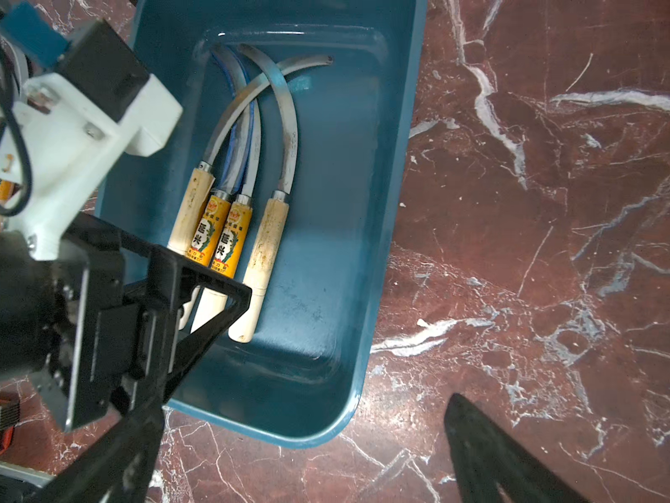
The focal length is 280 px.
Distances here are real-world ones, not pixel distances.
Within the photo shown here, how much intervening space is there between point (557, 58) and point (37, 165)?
37.3 cm

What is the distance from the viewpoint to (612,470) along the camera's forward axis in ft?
0.805

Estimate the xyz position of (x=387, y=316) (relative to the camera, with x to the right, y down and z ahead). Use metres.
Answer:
(0.046, 0.055, 0.268)

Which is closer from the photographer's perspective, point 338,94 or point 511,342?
point 511,342

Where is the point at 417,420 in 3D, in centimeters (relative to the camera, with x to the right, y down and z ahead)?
(7.0, 13.8, 26.1)

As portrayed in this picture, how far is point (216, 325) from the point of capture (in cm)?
16.1

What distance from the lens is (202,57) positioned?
29.2 cm

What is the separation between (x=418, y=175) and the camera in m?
0.272

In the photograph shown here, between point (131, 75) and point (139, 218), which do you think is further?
point (139, 218)

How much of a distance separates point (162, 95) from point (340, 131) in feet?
0.587

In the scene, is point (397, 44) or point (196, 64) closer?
point (397, 44)

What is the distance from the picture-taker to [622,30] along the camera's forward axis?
0.859 feet

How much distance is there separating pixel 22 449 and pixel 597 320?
61.2 cm

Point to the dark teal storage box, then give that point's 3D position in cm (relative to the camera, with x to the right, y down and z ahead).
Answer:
[324,227], at (-1.2, -2.2, 27.2)

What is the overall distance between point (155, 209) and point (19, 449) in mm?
332

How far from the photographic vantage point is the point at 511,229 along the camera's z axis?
262mm

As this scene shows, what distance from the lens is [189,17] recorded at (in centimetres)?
26.6

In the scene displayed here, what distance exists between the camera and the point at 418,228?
269 mm
